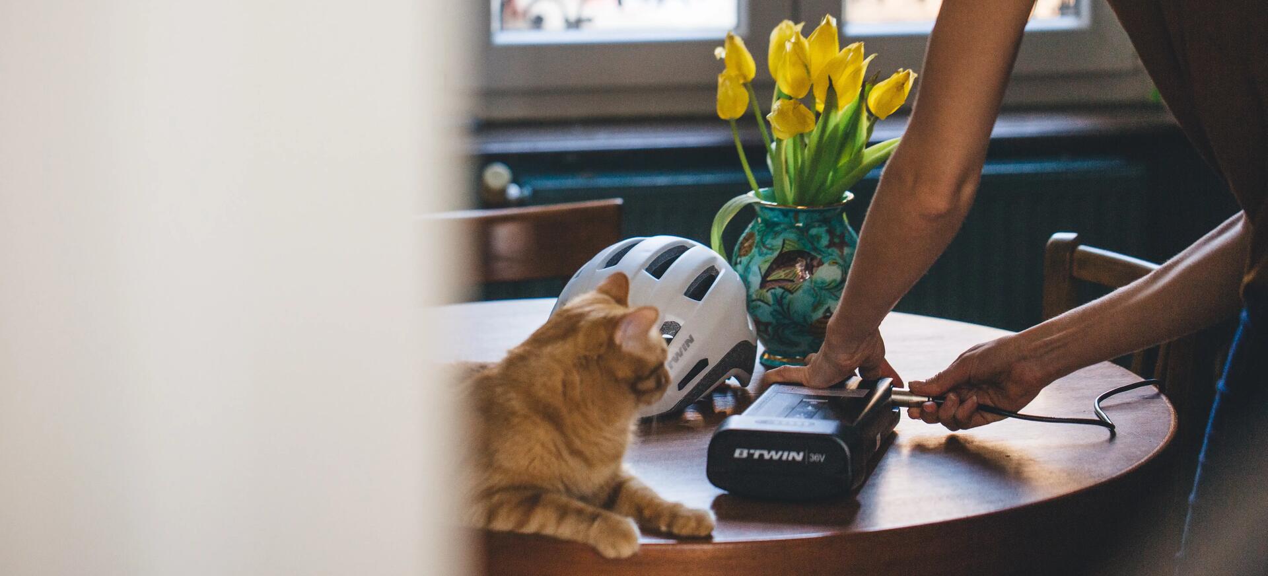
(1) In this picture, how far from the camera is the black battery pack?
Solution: 1.49 metres.
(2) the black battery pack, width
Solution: 0.11 metres.
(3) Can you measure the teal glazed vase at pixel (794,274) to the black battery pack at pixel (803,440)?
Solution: 0.48 metres.
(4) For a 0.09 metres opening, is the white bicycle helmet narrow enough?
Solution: No.
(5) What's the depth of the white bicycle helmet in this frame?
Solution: 1.83 metres.
